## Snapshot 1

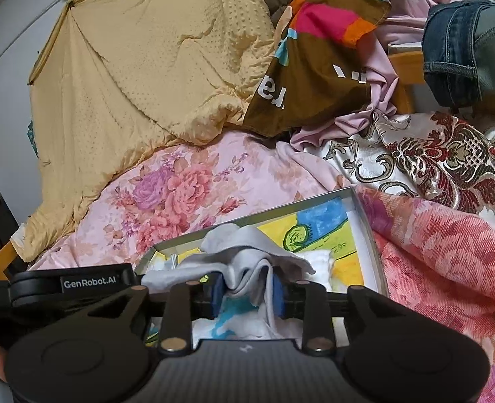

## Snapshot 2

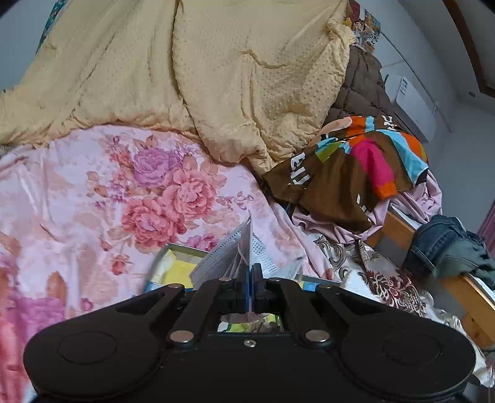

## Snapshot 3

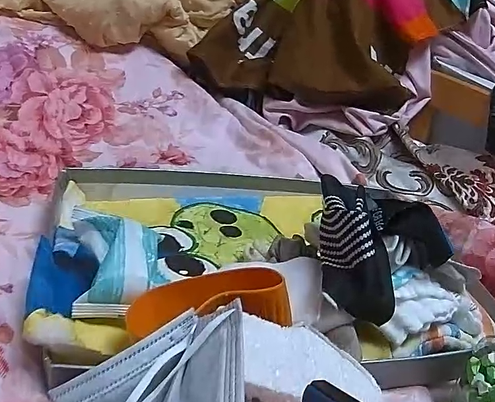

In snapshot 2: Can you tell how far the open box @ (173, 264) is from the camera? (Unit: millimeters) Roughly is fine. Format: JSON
{"result_mm": 382}
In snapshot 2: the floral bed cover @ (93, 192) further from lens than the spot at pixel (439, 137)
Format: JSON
{"result": false}
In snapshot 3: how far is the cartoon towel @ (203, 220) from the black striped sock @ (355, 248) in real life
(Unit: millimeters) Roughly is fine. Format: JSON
{"result_mm": 195}
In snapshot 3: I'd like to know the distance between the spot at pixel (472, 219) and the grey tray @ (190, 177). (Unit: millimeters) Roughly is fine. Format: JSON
{"result_mm": 295}
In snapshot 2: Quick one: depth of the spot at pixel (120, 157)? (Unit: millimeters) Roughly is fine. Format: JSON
{"result_mm": 492}
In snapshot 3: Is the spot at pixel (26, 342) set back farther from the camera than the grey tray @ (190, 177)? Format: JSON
{"result": false}
